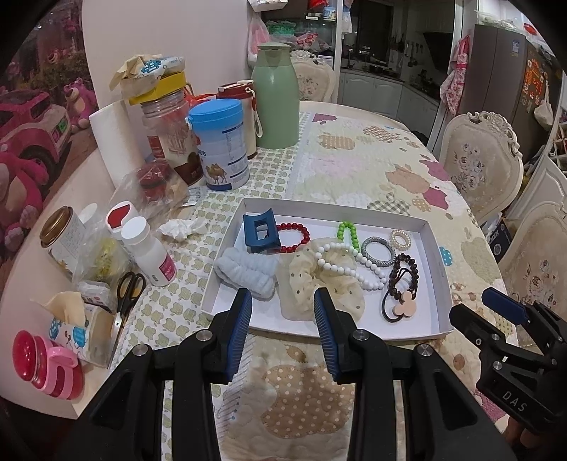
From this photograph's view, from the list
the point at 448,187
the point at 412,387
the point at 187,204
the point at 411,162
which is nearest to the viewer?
the point at 412,387

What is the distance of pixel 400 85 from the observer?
228.7 cm

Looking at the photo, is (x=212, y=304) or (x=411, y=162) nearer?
(x=212, y=304)

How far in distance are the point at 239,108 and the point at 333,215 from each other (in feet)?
0.832

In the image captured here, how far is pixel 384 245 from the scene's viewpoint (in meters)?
0.336

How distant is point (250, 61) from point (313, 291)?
145.0cm

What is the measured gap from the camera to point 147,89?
0.840ft

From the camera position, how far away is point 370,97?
2.582m

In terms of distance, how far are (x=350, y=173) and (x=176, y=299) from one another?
0.434m

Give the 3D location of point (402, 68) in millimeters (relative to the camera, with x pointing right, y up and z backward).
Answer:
(1862, 2668, -2262)

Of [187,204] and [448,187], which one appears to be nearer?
[187,204]

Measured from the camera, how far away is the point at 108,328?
231 mm

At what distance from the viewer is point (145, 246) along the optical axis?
0.239 metres

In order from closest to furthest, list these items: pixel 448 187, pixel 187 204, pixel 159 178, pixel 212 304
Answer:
1. pixel 212 304
2. pixel 159 178
3. pixel 187 204
4. pixel 448 187

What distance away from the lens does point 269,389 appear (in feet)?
0.686

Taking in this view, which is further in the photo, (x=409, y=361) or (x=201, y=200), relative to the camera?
(x=201, y=200)

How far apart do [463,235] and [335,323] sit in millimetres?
451

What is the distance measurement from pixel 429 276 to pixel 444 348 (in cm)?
12.2

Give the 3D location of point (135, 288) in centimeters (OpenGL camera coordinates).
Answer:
(-24.0, -8.2, -28.7)

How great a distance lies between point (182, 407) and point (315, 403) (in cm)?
21.8

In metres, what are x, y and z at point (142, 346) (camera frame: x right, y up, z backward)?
(-0.057, -0.044, -0.066)

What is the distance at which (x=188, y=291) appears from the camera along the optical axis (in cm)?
28.9

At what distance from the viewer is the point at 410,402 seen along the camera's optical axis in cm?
5.2
